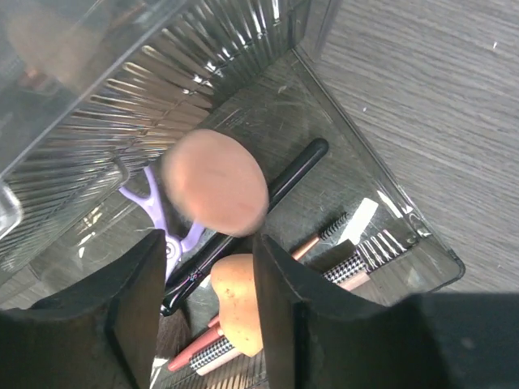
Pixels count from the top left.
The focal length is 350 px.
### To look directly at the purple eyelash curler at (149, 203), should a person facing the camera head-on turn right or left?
right

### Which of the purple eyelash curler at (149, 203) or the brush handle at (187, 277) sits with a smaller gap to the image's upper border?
the purple eyelash curler

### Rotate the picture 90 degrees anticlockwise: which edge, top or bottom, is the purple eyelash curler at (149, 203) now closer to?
bottom

